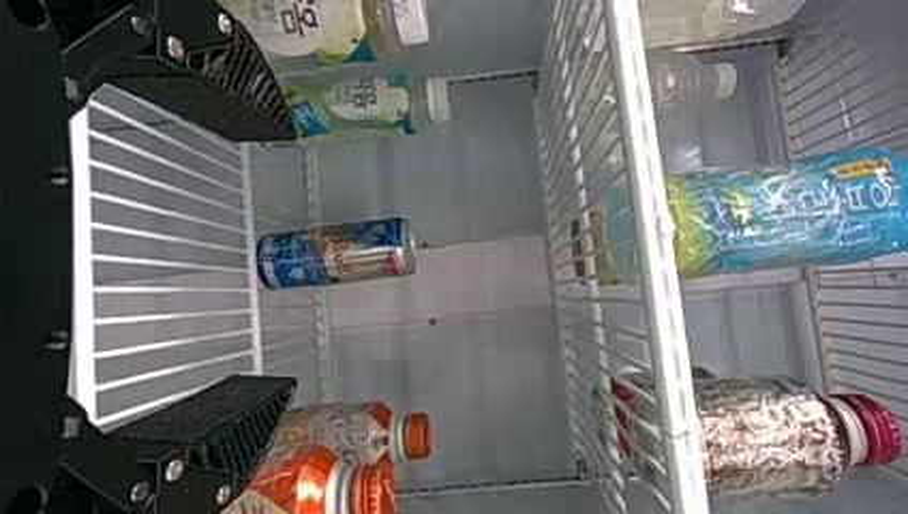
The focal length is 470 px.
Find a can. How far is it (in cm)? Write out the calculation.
Location: (352, 251)
Endpoints: (257, 265), (414, 244)
Size in pixels = sqrt((414 - 257)^2 + (265 - 244)^2) = 158 px
True size: about 13.5 cm
Depth = focal length * true size / size in pixels = 470 * 13.5 / 158 = 40.2 cm
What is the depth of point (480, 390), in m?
0.54
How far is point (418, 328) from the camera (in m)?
0.55
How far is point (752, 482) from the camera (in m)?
0.24
